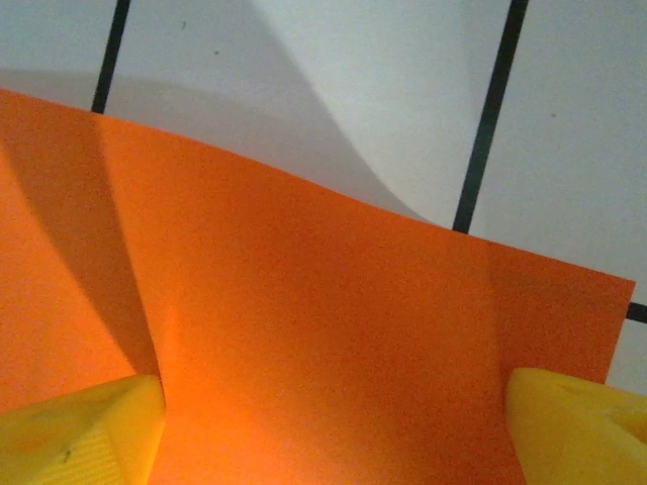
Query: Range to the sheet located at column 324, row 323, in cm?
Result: 9.8 cm
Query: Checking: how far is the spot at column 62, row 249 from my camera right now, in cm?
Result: 10.6 cm
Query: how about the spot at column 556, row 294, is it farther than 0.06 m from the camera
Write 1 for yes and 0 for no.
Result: 1
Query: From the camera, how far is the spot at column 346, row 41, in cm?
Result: 9.7 cm
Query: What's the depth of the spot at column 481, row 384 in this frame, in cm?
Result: 9.3 cm
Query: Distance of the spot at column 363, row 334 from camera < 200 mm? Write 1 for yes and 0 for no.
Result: 1
